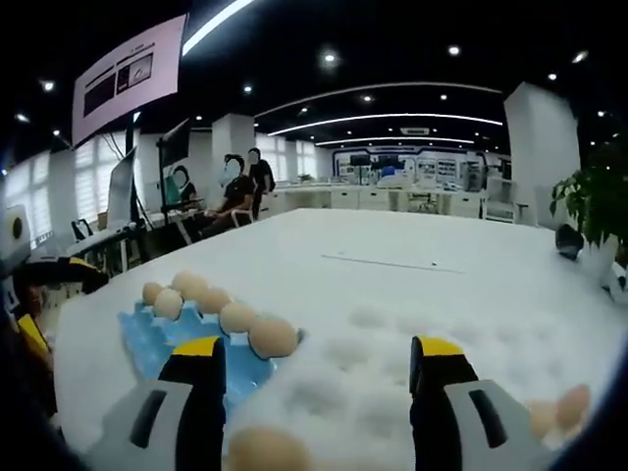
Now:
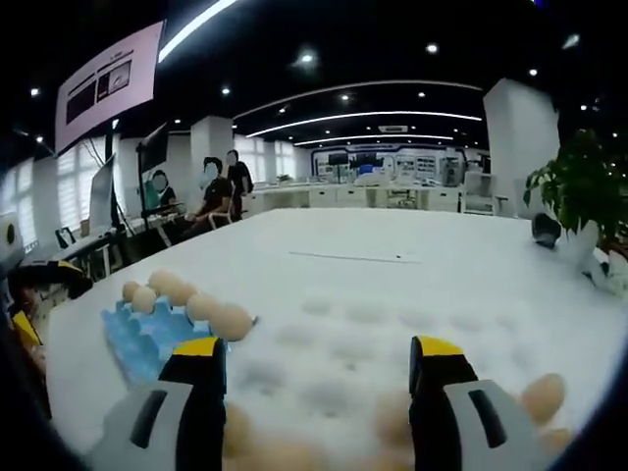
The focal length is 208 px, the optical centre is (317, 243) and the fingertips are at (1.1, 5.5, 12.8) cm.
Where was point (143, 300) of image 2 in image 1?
[167, 305]
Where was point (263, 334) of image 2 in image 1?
[305, 346]
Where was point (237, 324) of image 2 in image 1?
[281, 338]
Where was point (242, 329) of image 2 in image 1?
[288, 343]
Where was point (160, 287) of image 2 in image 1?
[185, 291]
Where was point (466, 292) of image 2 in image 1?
[497, 303]
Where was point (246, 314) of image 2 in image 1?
[290, 326]
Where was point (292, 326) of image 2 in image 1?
[326, 334]
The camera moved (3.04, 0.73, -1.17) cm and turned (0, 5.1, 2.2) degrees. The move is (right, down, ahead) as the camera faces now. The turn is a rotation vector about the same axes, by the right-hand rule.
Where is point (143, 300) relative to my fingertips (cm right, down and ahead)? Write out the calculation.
Match in image 1: (167, 305)
Lens distortion: too large to triangulate
Estimated depth ≈ 18.5 cm
Right of the camera ≈ -21.9 cm
Down from the camera ≈ 7.3 cm
From the fingertips = (right, down, depth) - fingertips = (-21.9, 7.3, 18.5) - (1.1, 5.5, 12.8) = (-23.0, 1.8, 5.7) cm
Between the fingers? no
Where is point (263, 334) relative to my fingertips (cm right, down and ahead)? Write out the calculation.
Match in image 1: (305, 346)
Lens distortion: too large to triangulate
Estimated depth ≈ 17.5 cm
Right of the camera ≈ -5.0 cm
Down from the camera ≈ 8.4 cm
From the fingertips = (right, down, depth) - fingertips = (-5.0, 8.4, 17.5) - (1.1, 5.5, 12.8) = (-6.1, 2.9, 4.7) cm
Between the fingers? no
